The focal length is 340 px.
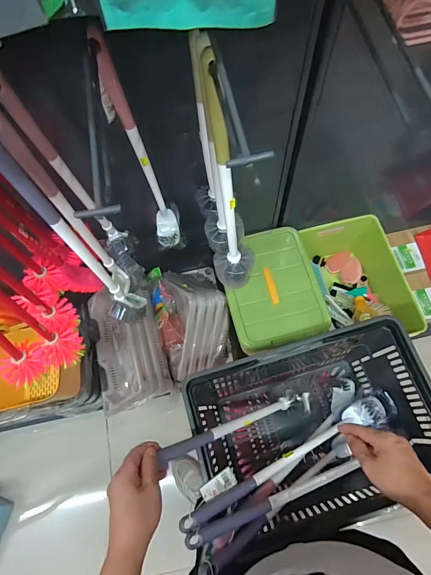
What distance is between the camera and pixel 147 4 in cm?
25.9

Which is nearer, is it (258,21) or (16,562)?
(258,21)

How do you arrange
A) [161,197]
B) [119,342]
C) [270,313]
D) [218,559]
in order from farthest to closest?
[119,342], [270,313], [161,197], [218,559]

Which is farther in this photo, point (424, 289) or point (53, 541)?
point (53, 541)

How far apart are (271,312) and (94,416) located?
106.8cm

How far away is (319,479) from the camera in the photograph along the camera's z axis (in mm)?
637

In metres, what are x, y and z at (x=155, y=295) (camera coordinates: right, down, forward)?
(-0.209, 0.029, 1.176)

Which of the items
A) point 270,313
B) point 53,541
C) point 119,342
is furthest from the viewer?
point 53,541

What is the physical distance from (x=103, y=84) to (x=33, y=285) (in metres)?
0.491

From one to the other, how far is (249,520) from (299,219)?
1.107m

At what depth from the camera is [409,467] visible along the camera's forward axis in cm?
46.1

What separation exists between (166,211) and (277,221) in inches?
15.83

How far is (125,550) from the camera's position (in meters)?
0.404

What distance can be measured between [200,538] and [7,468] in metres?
1.206

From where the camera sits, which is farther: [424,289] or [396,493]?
[424,289]

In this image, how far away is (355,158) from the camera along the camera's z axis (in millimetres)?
1309

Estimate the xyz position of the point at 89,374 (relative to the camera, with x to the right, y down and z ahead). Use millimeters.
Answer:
(-392, 271, 1048)

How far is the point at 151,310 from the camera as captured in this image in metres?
1.148

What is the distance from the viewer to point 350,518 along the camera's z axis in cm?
61.4

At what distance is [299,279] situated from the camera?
1.038m

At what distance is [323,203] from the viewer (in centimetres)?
137.3

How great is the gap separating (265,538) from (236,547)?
6.8cm

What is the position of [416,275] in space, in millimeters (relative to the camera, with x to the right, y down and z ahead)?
(768, -44, 1290)
